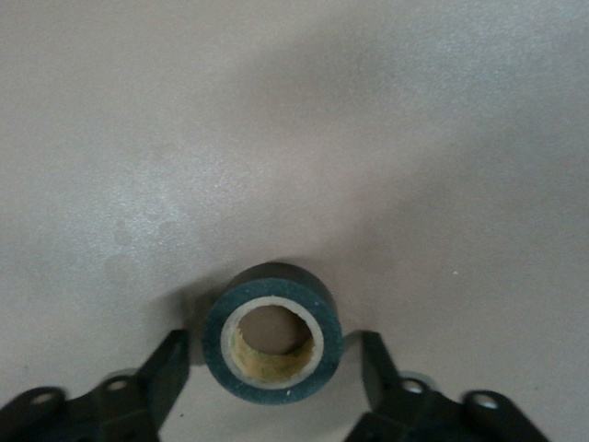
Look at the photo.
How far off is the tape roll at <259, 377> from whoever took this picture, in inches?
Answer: around 5.3 inches
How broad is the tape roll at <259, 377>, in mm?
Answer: around 50 millimetres
